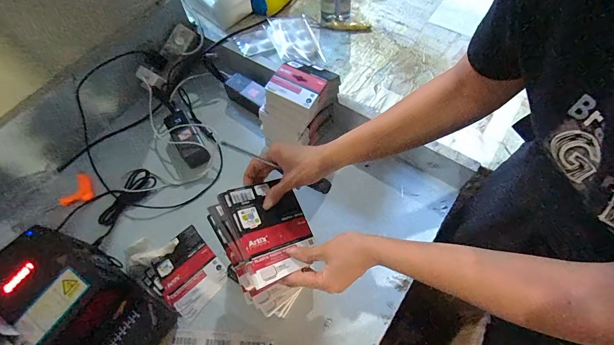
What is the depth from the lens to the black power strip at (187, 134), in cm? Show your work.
Edges: (174, 112), (200, 165)
Real span across the line of sight ≈ 13.6 cm
Span in the image = sqrt((200 - 174)^2 + (165 - 112)^2) = 59 px
Focal length ≈ 310 px
Depth = focal length * real span / span in the image = 310 * 13.6 / 59 = 71.5 cm
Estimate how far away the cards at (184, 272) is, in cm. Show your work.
Edges: (162, 299), (212, 250)
Real span across the line of sight ≈ 13.2 cm
Span in the image = sqrt((212 - 162)^2 + (299 - 250)^2) = 70 px
Depth = focal length * real span / span in the image = 310 * 13.2 / 70 = 58.5 cm
